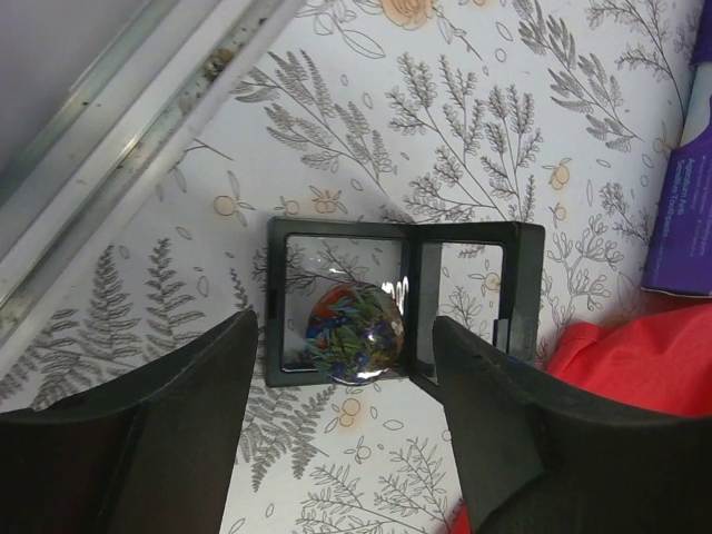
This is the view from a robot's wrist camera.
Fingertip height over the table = 4 cm.
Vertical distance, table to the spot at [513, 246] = 8 cm.
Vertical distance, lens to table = 18 cm.
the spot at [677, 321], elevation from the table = 3 cm.
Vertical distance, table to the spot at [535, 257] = 8 cm.
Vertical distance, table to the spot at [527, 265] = 8 cm.
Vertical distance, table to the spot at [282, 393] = 0 cm.
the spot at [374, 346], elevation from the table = 2 cm.
